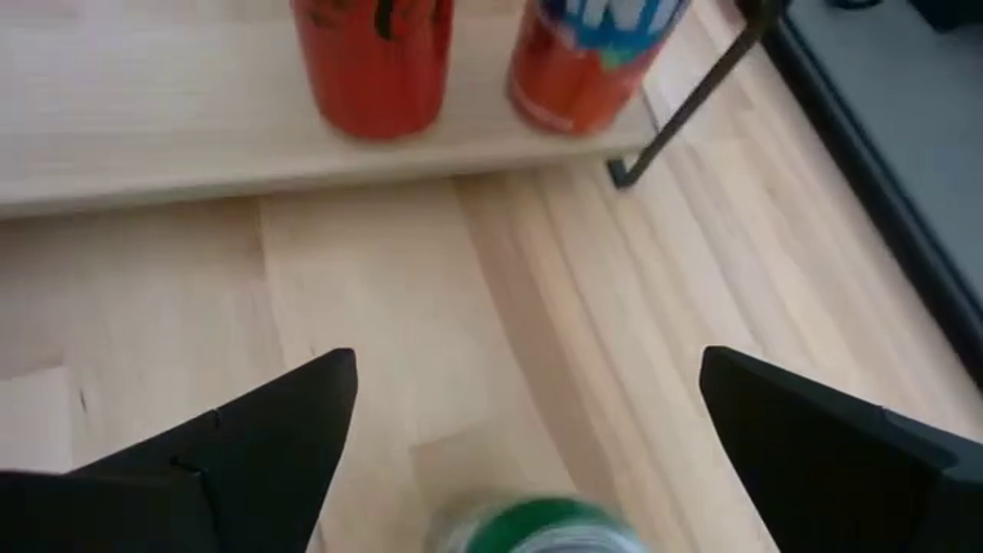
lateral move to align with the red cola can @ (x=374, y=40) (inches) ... left by 2.1
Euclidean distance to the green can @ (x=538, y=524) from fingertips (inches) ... 1.9
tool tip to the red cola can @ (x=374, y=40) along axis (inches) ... 4.1
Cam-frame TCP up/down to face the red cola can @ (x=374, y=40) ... up
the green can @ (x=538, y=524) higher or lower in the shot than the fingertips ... lower
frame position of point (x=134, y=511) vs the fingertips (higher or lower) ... lower
